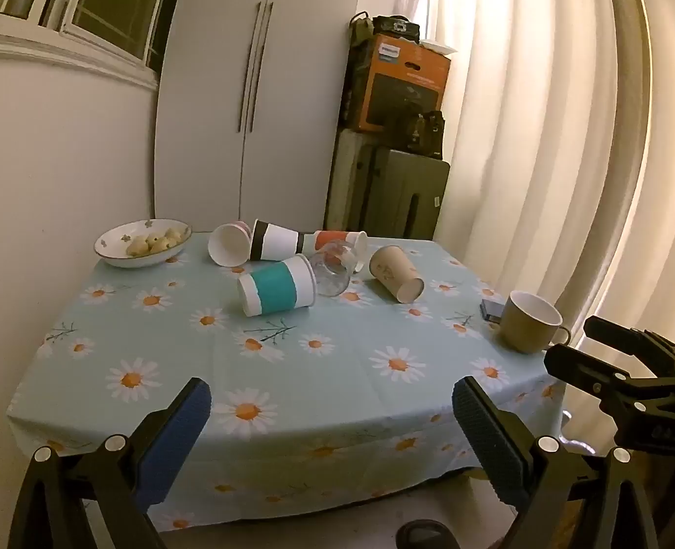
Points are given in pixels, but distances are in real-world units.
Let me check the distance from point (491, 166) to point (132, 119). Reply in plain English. That's roughly 1.599 m.
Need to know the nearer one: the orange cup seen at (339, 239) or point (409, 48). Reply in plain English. Closer: the orange cup seen at (339, 239)
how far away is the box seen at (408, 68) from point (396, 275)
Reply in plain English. My estimate is 1.309 m.
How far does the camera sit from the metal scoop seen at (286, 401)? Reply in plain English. I don't see a metal scoop.
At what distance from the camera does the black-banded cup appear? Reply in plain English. Its depth is about 0.519 m.
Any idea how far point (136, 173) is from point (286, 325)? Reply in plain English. Around 1.373 m.
